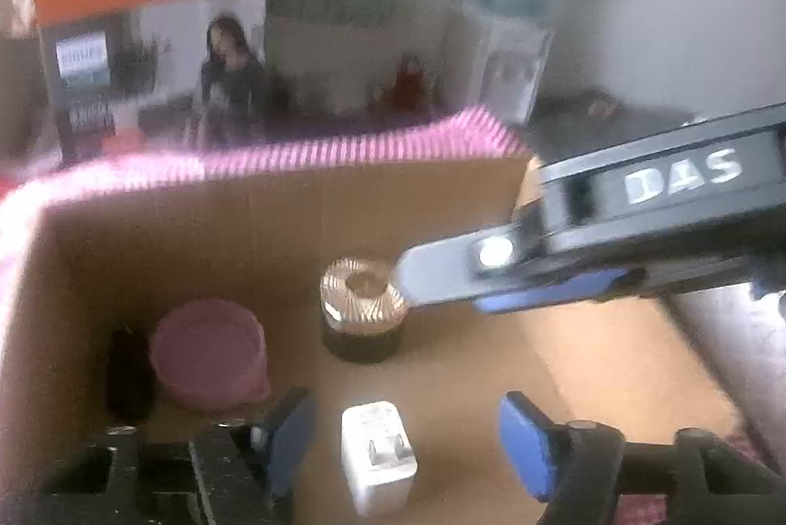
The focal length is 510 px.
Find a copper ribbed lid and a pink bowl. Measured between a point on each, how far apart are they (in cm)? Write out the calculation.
Copper ribbed lid: pixel (363, 301), depth ≈ 30.2 cm
Pink bowl: pixel (210, 353), depth ≈ 28.4 cm
Difference in the image plane ≈ 9.5 cm
Depth difference = 30.2 - 28.4 = 1.8 cm
Distance = √(difference in the image plane² + depth difference²) = √(9.5² + 1.8²) = 9.7 cm
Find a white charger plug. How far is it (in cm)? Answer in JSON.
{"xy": [377, 457], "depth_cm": 22.5}
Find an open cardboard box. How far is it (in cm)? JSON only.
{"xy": [245, 212], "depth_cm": 28.3}
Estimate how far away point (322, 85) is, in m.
1.537
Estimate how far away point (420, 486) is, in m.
0.269
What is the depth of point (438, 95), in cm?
160.9
